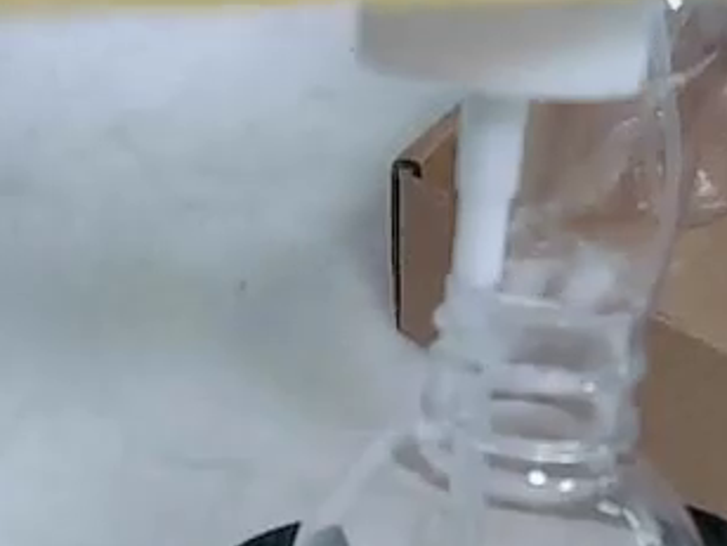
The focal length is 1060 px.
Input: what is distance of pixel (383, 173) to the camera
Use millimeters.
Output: 291 millimeters
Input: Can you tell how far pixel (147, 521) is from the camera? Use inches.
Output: 8.8 inches
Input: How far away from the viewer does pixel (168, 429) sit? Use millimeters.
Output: 238 millimeters
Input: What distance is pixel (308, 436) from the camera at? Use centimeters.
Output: 23.5 centimeters
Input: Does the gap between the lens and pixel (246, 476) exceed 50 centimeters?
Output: no
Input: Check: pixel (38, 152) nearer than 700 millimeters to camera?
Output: yes
